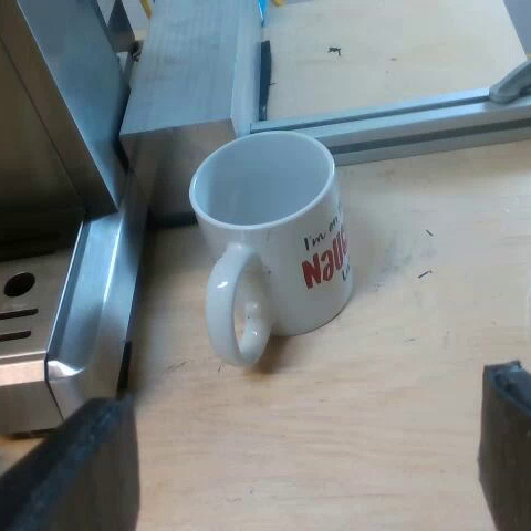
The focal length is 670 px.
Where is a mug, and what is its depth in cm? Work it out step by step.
Location: (281, 266)
Opposite edges: (257, 134), (285, 336)
Span in the image = sqrt((285 - 257)**2 + (336 - 134)**2) = 204 px
True span ~ 12.1 cm
Distance = focal length * true span / span in the image = 670 * 12.1 / 204 = 39.7 cm
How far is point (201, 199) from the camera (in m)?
0.373
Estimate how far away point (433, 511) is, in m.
0.326
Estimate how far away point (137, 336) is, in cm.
43.2
